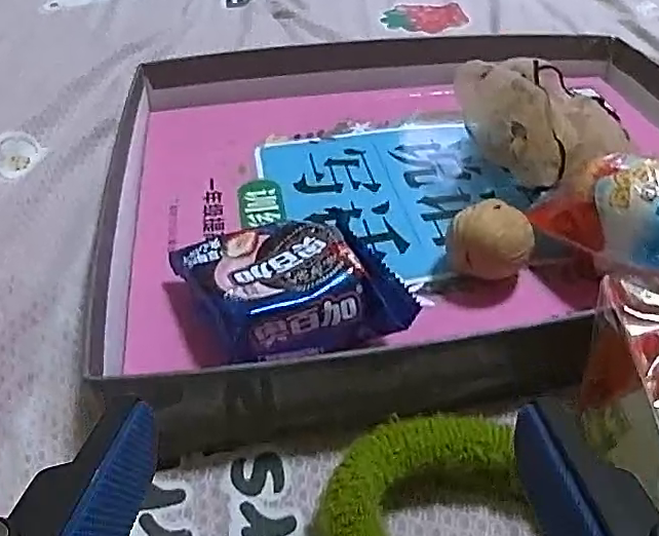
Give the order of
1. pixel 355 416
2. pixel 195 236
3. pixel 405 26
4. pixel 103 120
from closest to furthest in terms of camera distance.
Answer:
pixel 355 416
pixel 195 236
pixel 103 120
pixel 405 26

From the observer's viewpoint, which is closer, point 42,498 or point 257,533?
point 42,498

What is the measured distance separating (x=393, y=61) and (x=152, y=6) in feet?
0.729

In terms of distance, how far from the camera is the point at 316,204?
0.279 meters

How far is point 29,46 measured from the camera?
409mm

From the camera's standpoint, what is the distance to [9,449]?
0.610 ft

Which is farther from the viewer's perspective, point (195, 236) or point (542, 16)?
point (542, 16)

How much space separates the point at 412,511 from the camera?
17.0 cm

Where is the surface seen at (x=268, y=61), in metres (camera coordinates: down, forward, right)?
(-0.117, 0.346, -0.035)

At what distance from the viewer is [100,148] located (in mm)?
315

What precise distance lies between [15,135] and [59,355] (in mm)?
167

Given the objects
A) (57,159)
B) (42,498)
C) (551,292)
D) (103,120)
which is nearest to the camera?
(42,498)

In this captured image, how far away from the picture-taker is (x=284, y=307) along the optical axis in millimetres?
192

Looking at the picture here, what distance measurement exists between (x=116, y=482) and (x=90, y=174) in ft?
0.766

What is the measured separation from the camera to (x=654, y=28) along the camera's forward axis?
1.462 feet

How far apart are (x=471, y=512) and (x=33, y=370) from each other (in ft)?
0.515

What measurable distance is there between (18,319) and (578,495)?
21.4 centimetres

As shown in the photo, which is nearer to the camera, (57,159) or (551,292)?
(551,292)

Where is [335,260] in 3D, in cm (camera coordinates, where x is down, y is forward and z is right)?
(-0.2, 20.7, 0.2)

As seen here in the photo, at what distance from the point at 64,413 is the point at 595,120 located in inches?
9.35

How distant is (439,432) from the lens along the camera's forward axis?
0.166 meters

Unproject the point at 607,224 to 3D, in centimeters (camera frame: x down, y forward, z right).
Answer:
(-1.5, 21.0, 9.9)

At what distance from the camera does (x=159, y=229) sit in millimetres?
266
